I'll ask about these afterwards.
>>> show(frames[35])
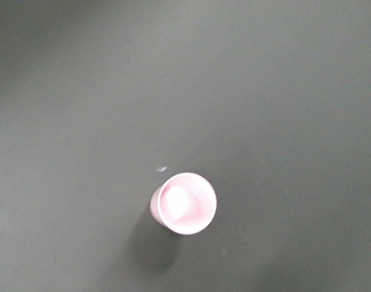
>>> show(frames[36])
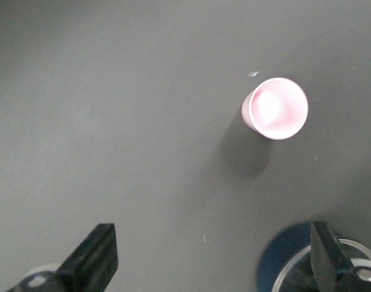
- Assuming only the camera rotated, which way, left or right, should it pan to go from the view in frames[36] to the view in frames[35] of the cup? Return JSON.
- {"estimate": "right"}
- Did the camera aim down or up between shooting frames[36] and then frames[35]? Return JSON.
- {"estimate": "up"}
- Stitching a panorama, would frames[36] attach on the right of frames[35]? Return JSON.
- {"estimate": "no"}
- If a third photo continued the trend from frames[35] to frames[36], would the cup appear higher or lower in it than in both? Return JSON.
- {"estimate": "higher"}
